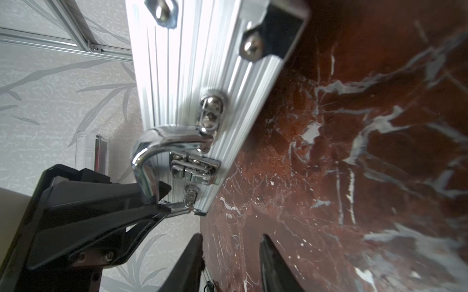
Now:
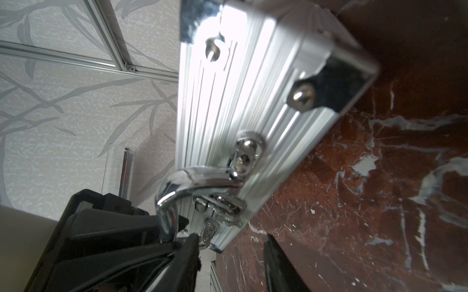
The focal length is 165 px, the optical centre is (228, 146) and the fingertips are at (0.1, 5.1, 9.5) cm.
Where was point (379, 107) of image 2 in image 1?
[323, 74]
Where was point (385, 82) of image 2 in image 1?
[327, 47]
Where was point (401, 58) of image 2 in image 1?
[340, 20]
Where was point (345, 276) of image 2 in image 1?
[296, 239]
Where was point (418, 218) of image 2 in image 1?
[349, 178]
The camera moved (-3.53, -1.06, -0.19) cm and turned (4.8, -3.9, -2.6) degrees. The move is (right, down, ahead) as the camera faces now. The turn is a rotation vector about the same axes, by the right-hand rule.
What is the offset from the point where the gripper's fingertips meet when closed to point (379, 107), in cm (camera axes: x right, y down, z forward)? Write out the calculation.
Same point in image 1: (323, 74)
Lens distortion: small
With the camera's turn undone = (323, 74) rotated by (-4.8, 3.9, 2.6) degrees = (338, 92)
Disparity in x = 338 - 379 = -41 px
Pixels from centre = 338 - 228 = 110 px
Depth = (focal length × move right - pixels from centre × move ahead) / disparity = (165 × (-3.53) - 110 × (-0.19)) / (-41) = (-582.45 - (-20.9)) / (-41) = -561.55 / (-41) = 13.7 cm
Right of the camera ≈ 12.7 cm
Down from the camera ≈ -3.0 cm
Offset = (right, down, depth) - fingertips = (12.7, -3.0, 13.7) - (0.1, 5.1, 9.5) = (12.6, -8.1, 4.2) cm
Between the fingers? no
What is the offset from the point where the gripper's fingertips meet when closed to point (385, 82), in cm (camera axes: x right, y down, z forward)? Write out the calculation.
Same point in image 1: (327, 47)
Lens distortion: small
With the camera's turn undone = (327, 47) rotated by (-4.8, 3.9, 2.6) degrees = (342, 66)
Disparity in x = 342 - 385 = -43 px
Pixels from centre = 342 - 228 = 114 px
Depth = (focal length × move right - pixels from centre × move ahead) / disparity = (165 × (-3.53) - 114 × (-0.19)) / (-43) = (-582.45 - (-21.66)) / (-43) = -560.79 / (-43) = 13.0 cm
Right of the camera ≈ 12.5 cm
Down from the camera ≈ -4.7 cm
Offset = (right, down, depth) - fingertips = (12.5, -4.7, 13.0) - (0.1, 5.1, 9.5) = (12.4, -9.8, 3.5) cm
Between the fingers? no
